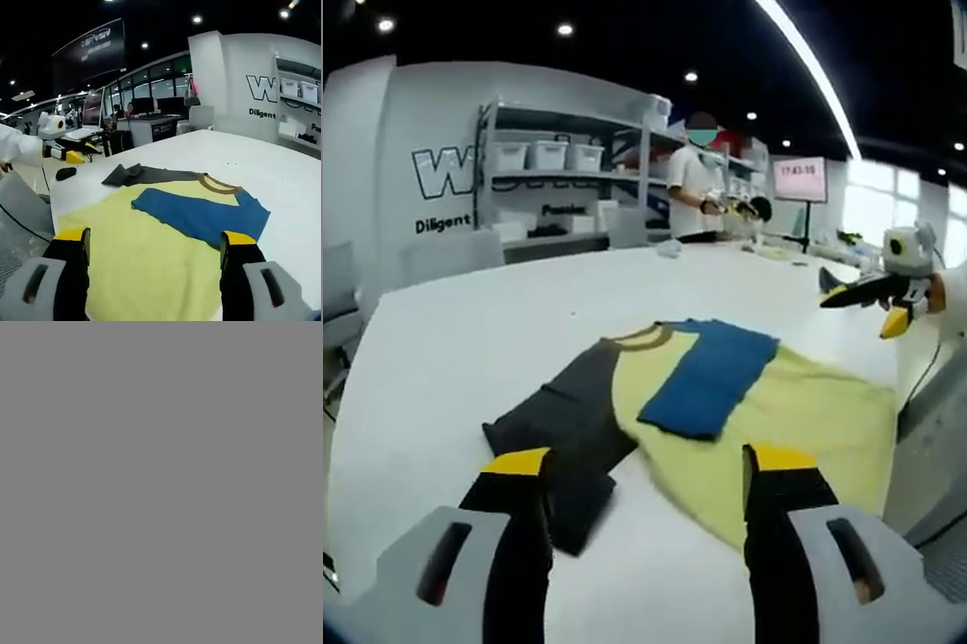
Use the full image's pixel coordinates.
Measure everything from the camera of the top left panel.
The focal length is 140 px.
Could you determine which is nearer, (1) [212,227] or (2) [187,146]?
(1) [212,227]

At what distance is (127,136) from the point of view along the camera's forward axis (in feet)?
8.576

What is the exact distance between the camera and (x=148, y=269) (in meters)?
0.169

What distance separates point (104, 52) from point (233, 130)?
43.21 inches

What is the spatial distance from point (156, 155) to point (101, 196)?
1.095 feet

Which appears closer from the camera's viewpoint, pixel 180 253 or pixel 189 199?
pixel 180 253

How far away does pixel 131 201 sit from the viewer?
1.067 feet

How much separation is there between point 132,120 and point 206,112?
4.414 ft

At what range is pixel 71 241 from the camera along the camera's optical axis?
70 millimetres

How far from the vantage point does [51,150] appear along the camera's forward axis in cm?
27.7

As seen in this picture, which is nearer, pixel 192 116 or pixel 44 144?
pixel 44 144

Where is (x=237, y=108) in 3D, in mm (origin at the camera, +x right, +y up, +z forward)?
(1467, 994, 2274)

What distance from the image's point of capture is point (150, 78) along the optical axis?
13.583ft

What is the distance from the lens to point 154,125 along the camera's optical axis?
90.27 inches

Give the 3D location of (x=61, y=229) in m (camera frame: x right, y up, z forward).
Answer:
(-0.224, -0.157, 0.233)

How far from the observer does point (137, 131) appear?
2522mm

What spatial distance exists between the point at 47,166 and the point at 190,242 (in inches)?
144.90

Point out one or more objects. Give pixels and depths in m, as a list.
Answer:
- blue sleeve (202, 214): 0.274 m
- dark sleeve (128, 175): 0.436 m
